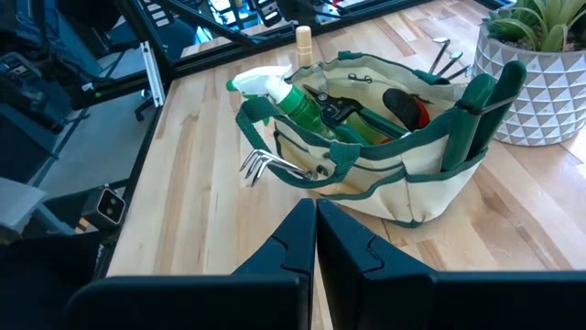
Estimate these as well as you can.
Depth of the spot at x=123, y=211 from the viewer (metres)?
0.448

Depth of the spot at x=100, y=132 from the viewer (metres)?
2.459

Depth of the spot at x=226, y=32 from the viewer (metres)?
0.689

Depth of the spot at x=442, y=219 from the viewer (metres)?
0.325

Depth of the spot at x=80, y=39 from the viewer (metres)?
3.188

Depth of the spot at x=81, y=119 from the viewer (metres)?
2.705

